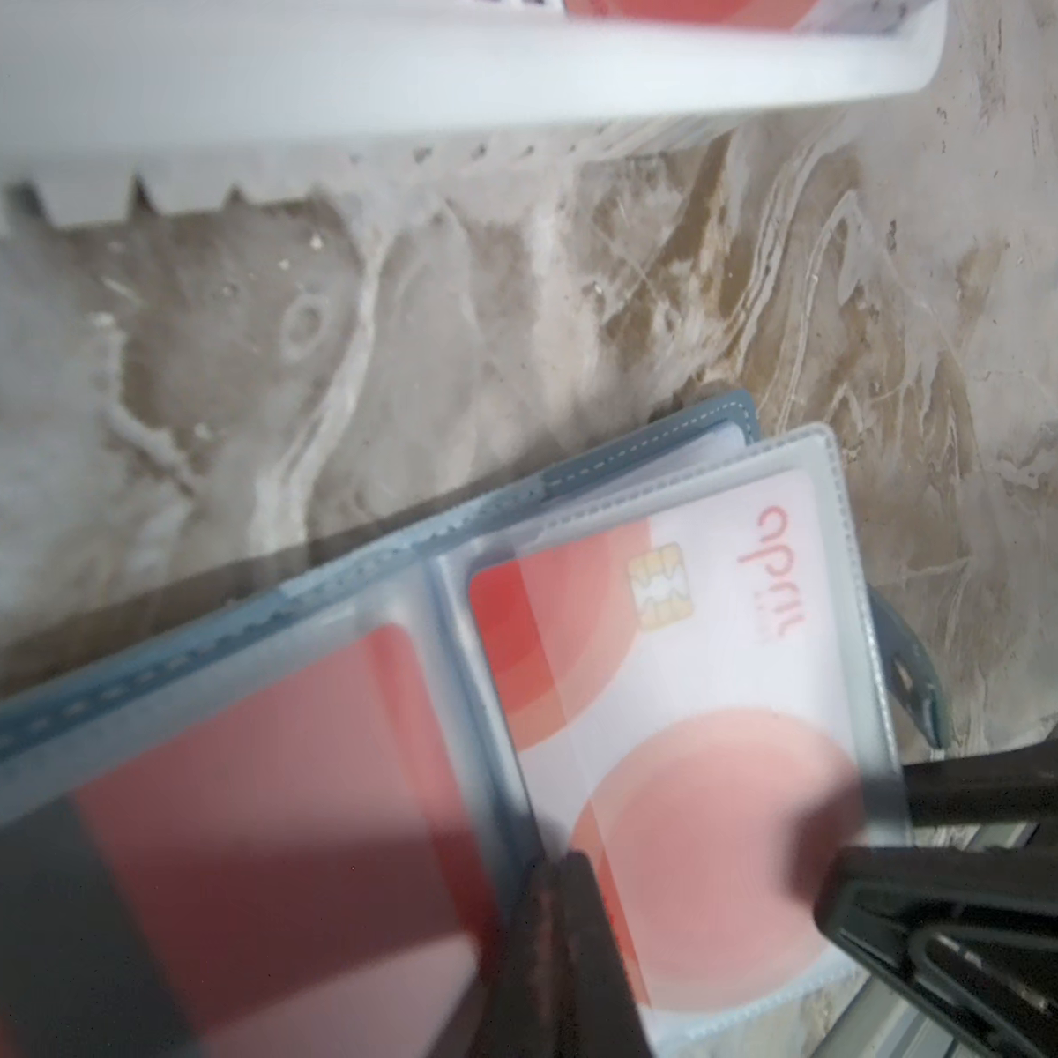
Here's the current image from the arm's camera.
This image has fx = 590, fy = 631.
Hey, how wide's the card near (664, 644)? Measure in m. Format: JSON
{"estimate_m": 0.05}
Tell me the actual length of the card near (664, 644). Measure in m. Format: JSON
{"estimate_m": 0.08}
